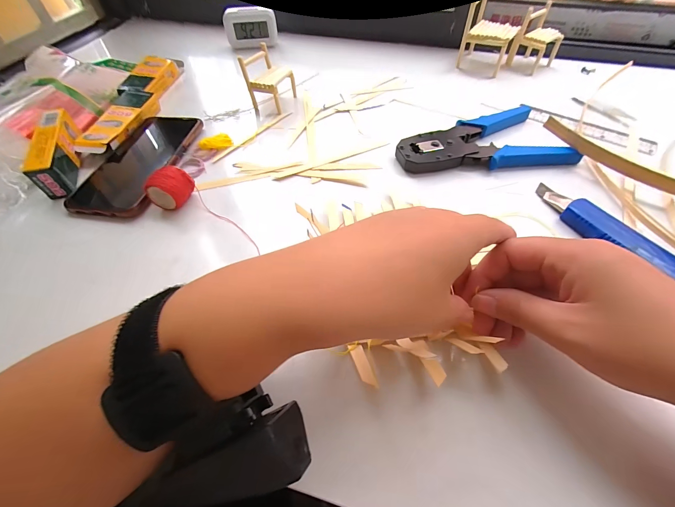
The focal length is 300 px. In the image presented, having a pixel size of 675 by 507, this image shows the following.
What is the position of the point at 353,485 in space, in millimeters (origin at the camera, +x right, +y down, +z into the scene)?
(9, 129, 168)

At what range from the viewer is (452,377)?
202 mm

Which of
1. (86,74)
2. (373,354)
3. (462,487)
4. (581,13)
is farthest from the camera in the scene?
(581,13)

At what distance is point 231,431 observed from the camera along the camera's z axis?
141mm

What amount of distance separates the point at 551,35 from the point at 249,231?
0.534 m

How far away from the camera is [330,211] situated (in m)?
0.281

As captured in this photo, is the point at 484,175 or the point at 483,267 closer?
the point at 483,267

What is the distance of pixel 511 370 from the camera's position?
202 mm

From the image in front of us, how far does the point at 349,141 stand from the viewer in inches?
14.33

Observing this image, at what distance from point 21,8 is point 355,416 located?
89.8 centimetres

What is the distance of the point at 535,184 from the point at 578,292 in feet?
0.646

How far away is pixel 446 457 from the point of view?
17.6 centimetres

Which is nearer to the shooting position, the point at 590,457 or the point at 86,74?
the point at 590,457

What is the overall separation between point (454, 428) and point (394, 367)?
1.93 inches

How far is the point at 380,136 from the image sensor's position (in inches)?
14.39

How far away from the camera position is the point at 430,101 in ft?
1.374

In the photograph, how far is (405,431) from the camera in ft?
0.607

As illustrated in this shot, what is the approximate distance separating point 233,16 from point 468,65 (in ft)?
1.283

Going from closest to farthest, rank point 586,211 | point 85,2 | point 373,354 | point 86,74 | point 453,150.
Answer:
point 373,354, point 586,211, point 453,150, point 86,74, point 85,2

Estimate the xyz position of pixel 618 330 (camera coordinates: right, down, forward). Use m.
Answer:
(0.132, 0.036, 0.142)

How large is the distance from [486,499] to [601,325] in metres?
0.111

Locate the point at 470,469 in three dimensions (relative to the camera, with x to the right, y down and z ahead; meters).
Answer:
(0.076, 0.123, 0.172)

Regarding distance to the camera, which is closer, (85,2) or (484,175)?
(484,175)
